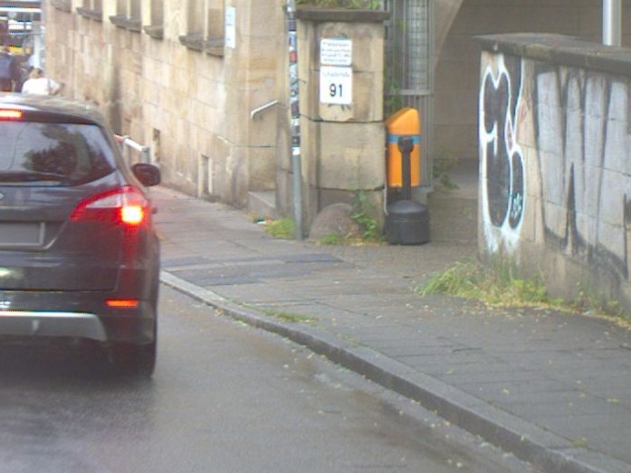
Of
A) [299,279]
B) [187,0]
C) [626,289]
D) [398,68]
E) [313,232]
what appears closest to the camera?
[626,289]

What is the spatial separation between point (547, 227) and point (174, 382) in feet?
19.7

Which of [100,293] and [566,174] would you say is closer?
[100,293]

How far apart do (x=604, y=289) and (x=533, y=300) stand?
1.77 metres

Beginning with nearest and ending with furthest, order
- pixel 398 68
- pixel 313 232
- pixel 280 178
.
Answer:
pixel 398 68 < pixel 313 232 < pixel 280 178

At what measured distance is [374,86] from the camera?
2906 cm

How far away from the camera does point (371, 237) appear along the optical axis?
29.0 metres

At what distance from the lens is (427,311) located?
75.2 ft

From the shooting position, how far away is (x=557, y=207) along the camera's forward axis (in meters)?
21.3

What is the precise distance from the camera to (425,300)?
78.4 feet

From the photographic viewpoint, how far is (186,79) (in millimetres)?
41347

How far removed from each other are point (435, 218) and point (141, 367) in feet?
45.5

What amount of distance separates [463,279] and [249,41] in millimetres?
11098

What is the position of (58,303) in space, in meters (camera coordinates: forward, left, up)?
(15.21, 1.25, -0.33)

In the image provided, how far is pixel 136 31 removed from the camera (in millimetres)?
47702

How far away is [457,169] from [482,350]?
11641 millimetres

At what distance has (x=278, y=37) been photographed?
3411cm

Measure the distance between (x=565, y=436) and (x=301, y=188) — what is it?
20.4 m

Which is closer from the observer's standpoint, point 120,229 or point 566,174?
point 120,229

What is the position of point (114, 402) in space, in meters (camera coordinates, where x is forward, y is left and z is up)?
(16.03, 1.03, -0.85)

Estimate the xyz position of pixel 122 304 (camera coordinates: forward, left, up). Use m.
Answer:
(15.31, 0.94, -0.33)

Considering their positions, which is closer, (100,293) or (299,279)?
(100,293)

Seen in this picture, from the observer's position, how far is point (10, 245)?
594 inches
